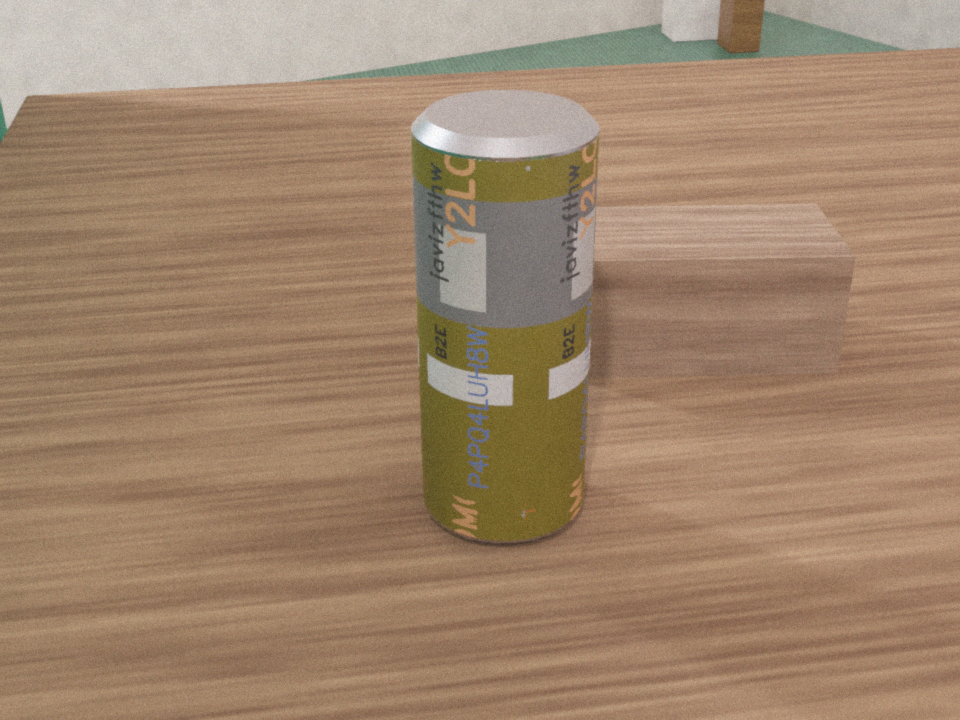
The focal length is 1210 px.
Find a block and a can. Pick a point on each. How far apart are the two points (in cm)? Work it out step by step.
Block: at (717, 291), depth ≈ 46.1 cm
Can: at (504, 309), depth ≈ 33.9 cm
Difference across the image ≈ 8.5 cm
Depth difference = 46.1 - 33.9 = 12.2 cm
Total distance = √(difference across the image² + depth difference²) = √(8.5² + 12.2²) = 14.9 cm
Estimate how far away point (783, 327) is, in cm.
46.9
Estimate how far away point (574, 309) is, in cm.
34.9
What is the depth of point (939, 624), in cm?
35.0
